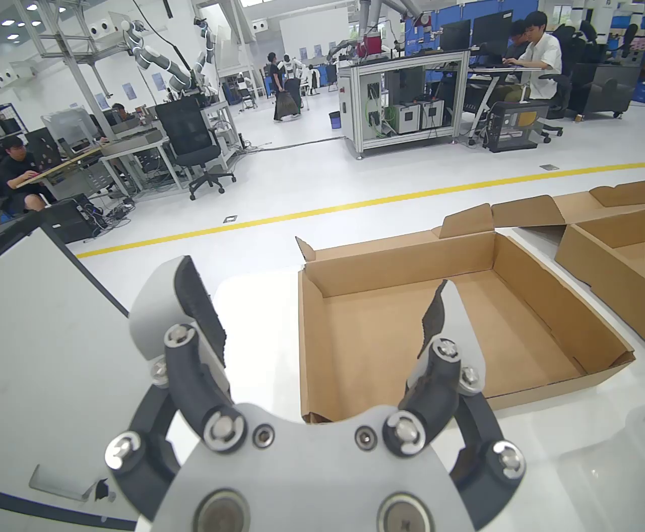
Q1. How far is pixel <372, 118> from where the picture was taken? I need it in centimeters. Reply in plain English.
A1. Relative to the camera, pixel <372, 118> sits at a depth of 280.8 cm.

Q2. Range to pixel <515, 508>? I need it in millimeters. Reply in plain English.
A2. In this image, the depth of pixel <515, 508> is roughly 180 mm.

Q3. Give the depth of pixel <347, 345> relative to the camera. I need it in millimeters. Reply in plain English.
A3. The z-distance from the camera to pixel <347, 345> is 335 mm.

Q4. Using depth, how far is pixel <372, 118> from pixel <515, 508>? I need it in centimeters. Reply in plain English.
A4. As the crow flies, pixel <372, 118> to pixel <515, 508> is 334.2 cm.

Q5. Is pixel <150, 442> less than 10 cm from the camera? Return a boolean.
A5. true

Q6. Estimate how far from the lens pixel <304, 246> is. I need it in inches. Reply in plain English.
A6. Seen from the camera, pixel <304, 246> lies at a depth of 16.8 in.

